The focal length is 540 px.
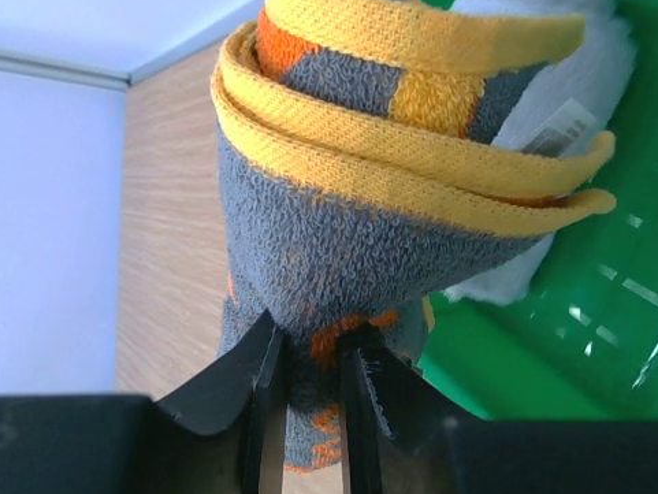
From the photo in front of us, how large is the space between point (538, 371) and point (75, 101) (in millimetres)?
903

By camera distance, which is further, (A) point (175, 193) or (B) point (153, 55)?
(B) point (153, 55)

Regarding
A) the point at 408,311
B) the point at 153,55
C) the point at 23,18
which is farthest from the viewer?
the point at 153,55

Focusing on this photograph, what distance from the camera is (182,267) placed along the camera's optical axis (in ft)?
2.223

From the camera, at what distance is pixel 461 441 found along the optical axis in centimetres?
3.3

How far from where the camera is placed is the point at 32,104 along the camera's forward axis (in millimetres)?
880

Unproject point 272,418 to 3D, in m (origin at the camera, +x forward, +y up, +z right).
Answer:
(0.081, -0.026, -0.009)

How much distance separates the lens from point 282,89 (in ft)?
0.319

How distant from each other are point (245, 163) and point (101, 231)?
94.8 cm

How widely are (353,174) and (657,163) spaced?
188mm

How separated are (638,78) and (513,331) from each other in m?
0.134

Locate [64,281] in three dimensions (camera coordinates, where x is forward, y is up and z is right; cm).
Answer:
(94.3, -6.1, -46.9)

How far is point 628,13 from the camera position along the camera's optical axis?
9.25 inches

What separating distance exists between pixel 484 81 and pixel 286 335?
65mm

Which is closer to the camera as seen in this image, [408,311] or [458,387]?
[408,311]

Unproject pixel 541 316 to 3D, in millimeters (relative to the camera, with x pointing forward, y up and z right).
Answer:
(271, -35, 107)

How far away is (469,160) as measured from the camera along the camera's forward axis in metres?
0.097

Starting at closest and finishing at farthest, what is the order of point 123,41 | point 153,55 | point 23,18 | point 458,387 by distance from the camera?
1. point 458,387
2. point 23,18
3. point 123,41
4. point 153,55

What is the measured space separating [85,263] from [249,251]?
37.08 inches

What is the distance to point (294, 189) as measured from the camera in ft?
0.337

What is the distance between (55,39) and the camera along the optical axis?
2.415ft

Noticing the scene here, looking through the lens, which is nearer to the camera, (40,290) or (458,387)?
(458,387)

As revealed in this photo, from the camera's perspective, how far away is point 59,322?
3.103 ft
